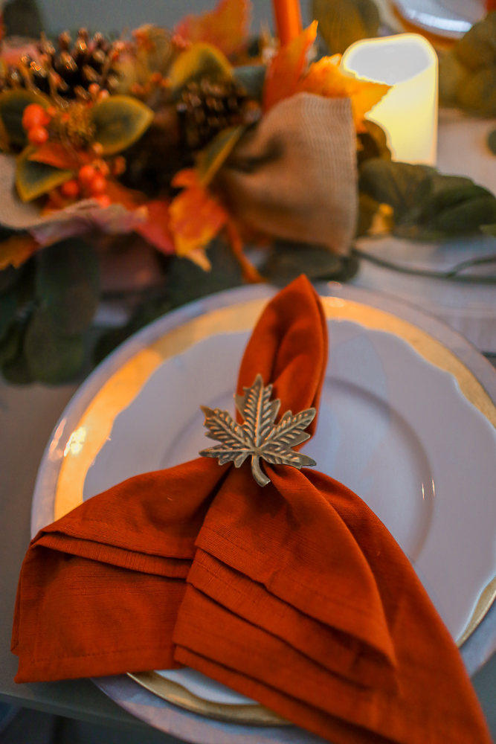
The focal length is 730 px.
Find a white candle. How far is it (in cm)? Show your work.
Position in the image: (404, 91)
Edges: (384, 38), (428, 164)
Apparent span = √((428 - 384)² + (164 - 38)²) = 133 px
True span ≈ 10.2 cm
Depth = focal length × true span / apparent span = 730 × 10.2 / 133 = 56.0 cm
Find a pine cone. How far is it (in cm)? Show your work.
Position in the image: (213, 111)
Edges: (179, 125), (248, 96)
Apparent span = √((248 - 179)² + (125 - 96)²) = 75 px
True span ≈ 5.5 cm
Depth = focal length × true span / apparent span = 730 × 5.5 / 75 = 53.5 cm
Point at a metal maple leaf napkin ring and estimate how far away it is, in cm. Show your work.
Position in the image: (257, 432)
Edges: (205, 425), (309, 437)
Apparent span = √((309 - 205)² + (437 - 425)²) = 105 px
True span ≈ 5.8 cm
Depth = focal length × true span / apparent span = 730 × 5.8 / 105 = 40.3 cm
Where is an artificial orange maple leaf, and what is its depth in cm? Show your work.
Position in the image: (342, 87)
Edges: (308, 71), (377, 103)
Apparent span = √((377 - 308)² + (103 - 71)²) = 76 px
True span ≈ 5.1 cm
Depth = focal length × true span / apparent span = 730 × 5.1 / 76 = 49.0 cm
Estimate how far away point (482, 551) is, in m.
0.378
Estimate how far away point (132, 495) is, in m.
0.398
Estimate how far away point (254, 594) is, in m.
0.369
